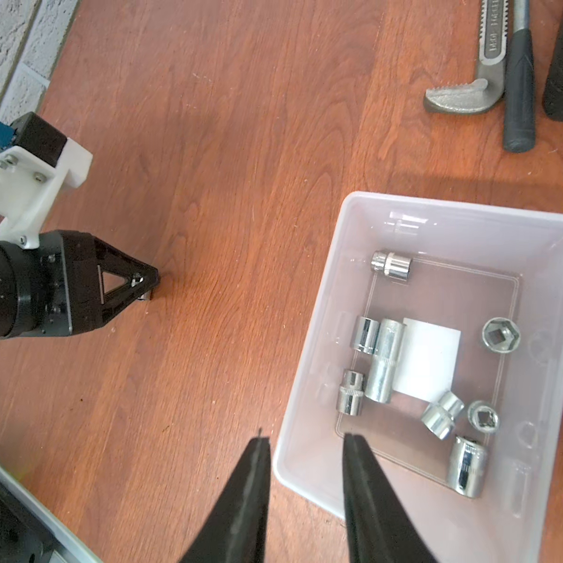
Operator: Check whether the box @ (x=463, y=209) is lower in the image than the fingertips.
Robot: no
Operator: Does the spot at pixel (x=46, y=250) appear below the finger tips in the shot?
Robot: no
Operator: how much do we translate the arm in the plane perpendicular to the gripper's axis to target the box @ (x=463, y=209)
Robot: right by 73 mm; up by 47 mm
